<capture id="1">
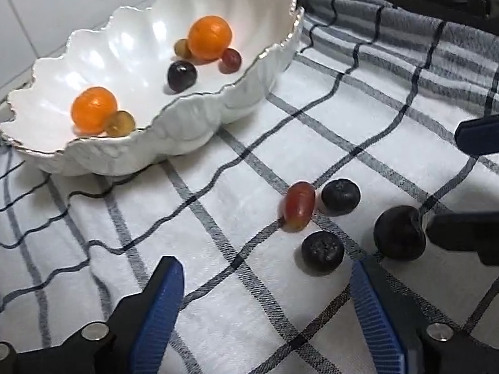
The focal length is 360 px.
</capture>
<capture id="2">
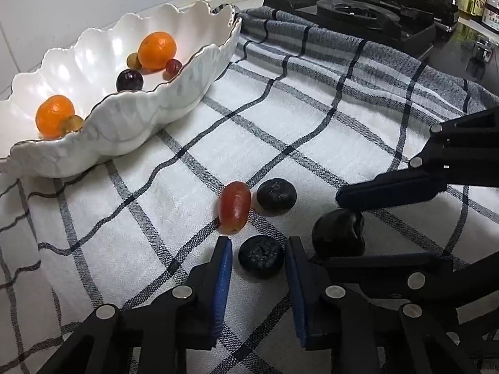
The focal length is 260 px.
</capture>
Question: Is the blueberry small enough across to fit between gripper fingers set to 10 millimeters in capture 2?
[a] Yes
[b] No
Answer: b

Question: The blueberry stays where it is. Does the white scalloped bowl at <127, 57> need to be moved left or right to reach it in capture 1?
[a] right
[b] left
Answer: a

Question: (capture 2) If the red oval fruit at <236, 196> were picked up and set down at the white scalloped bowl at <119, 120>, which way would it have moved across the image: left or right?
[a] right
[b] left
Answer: b

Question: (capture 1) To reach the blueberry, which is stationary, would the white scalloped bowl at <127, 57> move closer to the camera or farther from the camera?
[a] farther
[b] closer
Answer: b

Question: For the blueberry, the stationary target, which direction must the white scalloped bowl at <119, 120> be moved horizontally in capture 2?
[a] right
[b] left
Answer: a

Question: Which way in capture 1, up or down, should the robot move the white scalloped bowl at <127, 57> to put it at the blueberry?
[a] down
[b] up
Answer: a

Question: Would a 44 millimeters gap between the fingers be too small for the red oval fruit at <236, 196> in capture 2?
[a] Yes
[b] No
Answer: b

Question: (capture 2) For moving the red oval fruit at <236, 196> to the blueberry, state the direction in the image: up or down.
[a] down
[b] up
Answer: a

